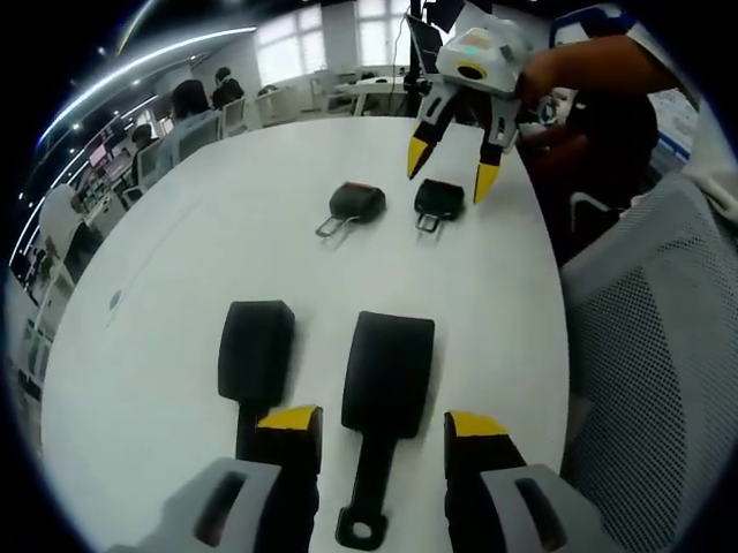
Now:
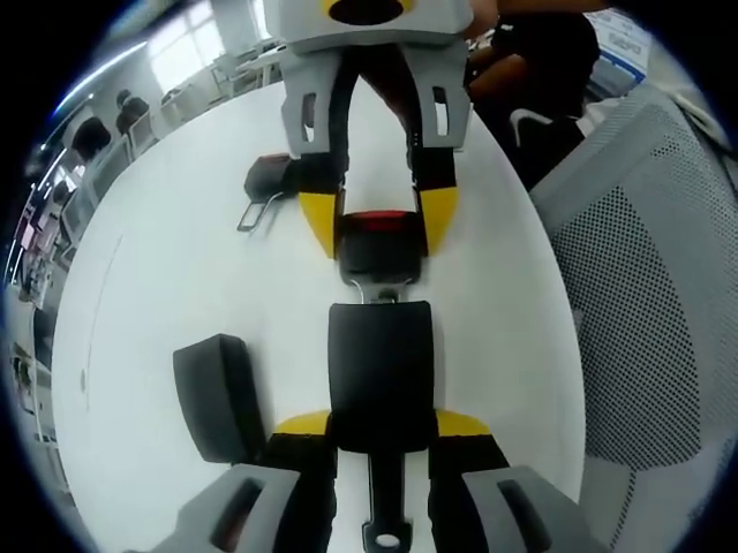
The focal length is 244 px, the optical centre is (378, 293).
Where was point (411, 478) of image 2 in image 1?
[395, 472]
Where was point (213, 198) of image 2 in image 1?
[297, 201]
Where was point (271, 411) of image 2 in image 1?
[296, 379]
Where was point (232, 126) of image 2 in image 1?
[324, 144]
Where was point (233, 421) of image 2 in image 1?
[265, 370]
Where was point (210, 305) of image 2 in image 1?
[272, 283]
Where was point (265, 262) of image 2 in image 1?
[331, 265]
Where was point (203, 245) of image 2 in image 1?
[279, 235]
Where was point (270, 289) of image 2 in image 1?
[329, 287]
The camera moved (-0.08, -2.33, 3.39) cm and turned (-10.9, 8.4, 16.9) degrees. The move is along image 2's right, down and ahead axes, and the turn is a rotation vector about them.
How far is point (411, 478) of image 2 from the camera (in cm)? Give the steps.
Match in image 1: (395, 472)
Lens distortion: too large to triangulate
Estimated depth ≈ 10.6 cm
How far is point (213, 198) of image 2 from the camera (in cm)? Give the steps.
Match in image 1: (297, 201)
Lens distortion: too large to triangulate
Estimated depth ≈ 20.5 cm
